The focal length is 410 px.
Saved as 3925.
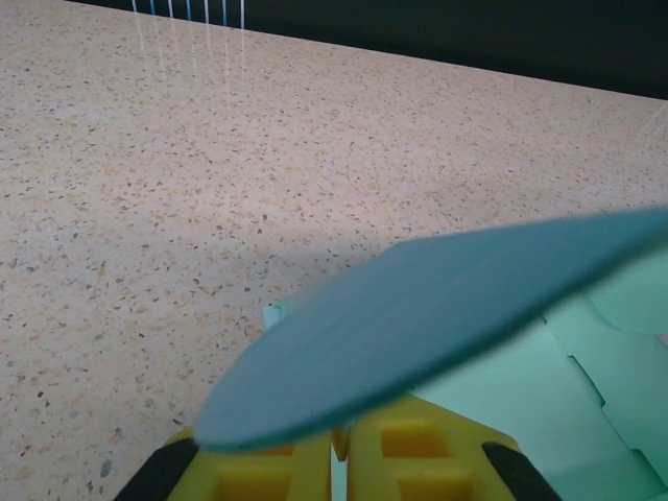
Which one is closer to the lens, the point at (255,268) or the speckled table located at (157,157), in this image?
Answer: The point at (255,268)
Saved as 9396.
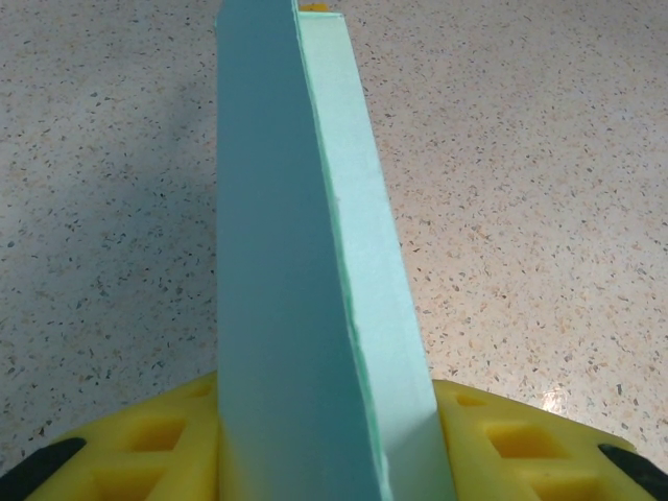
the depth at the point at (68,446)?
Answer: 6.1 centimeters
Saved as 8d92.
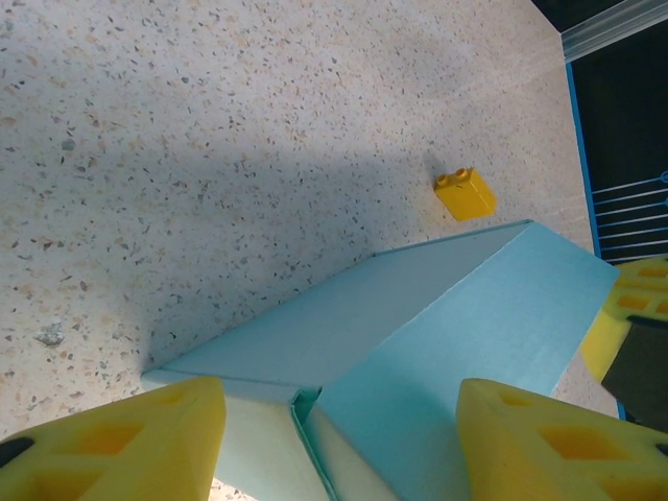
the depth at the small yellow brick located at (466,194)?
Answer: 31.0 centimeters
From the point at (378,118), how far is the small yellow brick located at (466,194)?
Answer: 8.9 centimeters
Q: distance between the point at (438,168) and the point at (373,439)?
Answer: 28.0 centimeters
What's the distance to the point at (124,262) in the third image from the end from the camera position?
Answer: 20.3 centimeters
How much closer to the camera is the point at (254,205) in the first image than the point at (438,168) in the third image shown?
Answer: 8.7 centimeters
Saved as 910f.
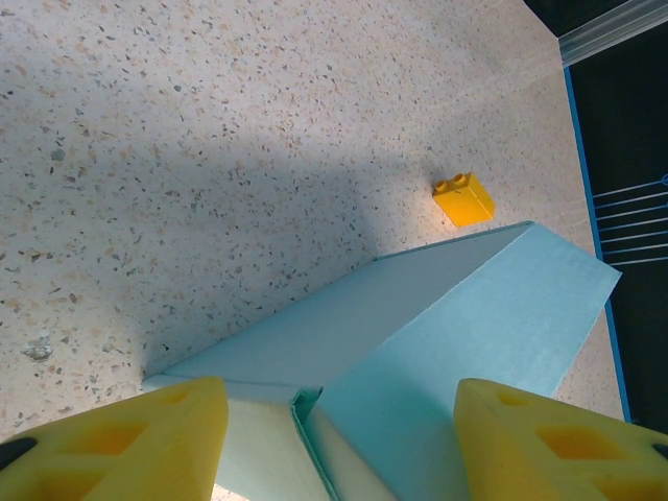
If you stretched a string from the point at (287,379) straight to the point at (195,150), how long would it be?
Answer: 13.1 centimeters
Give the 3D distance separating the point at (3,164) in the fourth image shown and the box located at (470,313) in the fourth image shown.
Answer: 16.5 centimeters
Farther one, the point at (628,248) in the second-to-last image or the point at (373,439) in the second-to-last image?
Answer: The point at (628,248) in the second-to-last image
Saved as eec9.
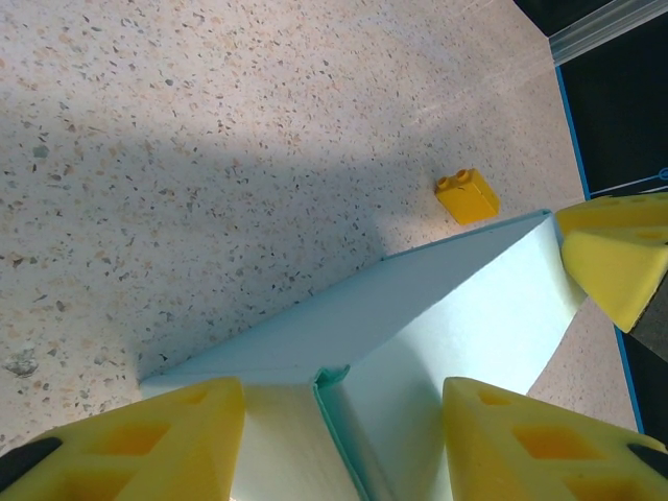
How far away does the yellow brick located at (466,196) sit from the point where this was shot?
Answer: 29.9 centimeters
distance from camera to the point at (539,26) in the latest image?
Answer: 64.2 centimeters
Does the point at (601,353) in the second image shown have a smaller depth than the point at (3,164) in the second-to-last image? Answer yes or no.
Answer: No
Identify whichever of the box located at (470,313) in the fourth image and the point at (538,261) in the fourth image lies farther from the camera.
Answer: The point at (538,261) in the fourth image
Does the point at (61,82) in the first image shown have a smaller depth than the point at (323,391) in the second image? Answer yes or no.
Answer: No
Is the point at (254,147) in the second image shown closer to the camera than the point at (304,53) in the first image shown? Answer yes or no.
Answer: Yes
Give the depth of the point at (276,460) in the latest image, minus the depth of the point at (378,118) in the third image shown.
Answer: -18.8 centimeters
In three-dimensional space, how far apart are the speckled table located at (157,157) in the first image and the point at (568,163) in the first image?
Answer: 31.6 centimeters
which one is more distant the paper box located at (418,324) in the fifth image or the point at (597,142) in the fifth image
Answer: The point at (597,142) in the fifth image
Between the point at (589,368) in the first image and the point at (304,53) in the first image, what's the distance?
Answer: 35.4 centimeters
